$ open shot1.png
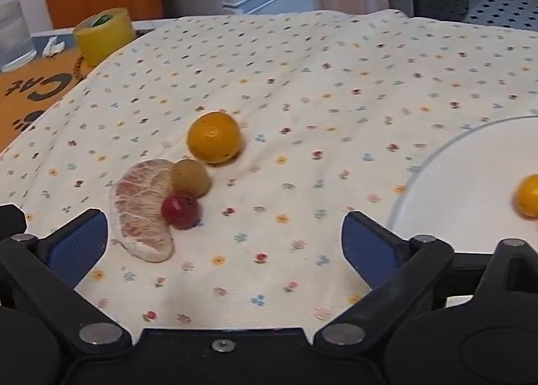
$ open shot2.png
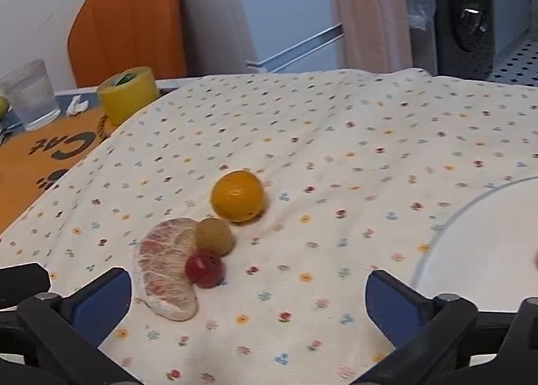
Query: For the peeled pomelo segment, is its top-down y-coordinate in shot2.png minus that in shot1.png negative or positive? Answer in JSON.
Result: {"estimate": "positive"}
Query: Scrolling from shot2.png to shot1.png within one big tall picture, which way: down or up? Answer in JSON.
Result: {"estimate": "down"}
